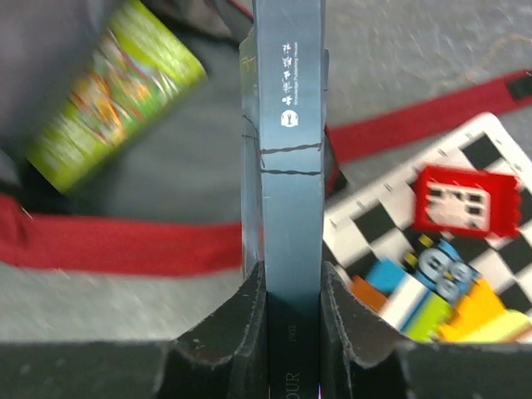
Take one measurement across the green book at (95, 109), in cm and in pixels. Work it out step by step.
Physical size ~ 19.6 cm
Edge pixels: (37, 168), (172, 33)
Size in the image = sqrt((172 - 37)**2 + (168 - 33)**2) = 191 px
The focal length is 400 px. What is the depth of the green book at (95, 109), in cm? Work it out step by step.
Depth = focal length * physical size / size in the image = 400 * 19.6 / 191 = 41.0 cm
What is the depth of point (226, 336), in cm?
8.0
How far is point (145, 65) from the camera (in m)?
0.419
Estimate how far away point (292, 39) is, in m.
0.092
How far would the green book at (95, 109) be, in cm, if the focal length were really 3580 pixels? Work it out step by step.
Depth = focal length * physical size / size in the image = 3580 * 19.6 / 191 = 367.4 cm
